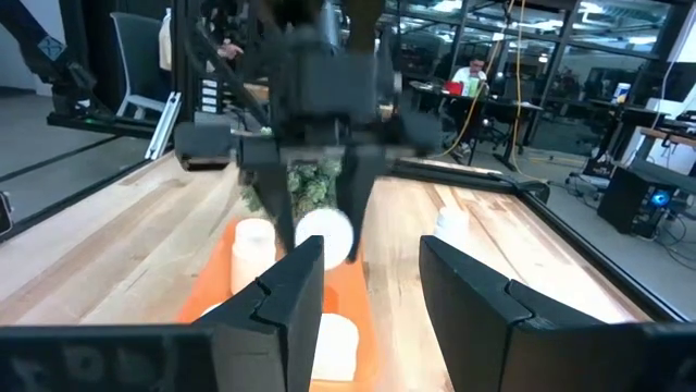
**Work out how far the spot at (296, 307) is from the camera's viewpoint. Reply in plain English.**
Somewhere near 6.6 cm.

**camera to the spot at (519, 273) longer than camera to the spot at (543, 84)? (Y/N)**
N

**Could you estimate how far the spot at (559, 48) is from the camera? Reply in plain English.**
Roughly 408.9 cm.

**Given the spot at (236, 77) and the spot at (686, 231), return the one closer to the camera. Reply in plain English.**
The spot at (236, 77) sits closer.

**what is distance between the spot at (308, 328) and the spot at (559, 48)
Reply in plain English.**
About 503.5 cm, straight-line.

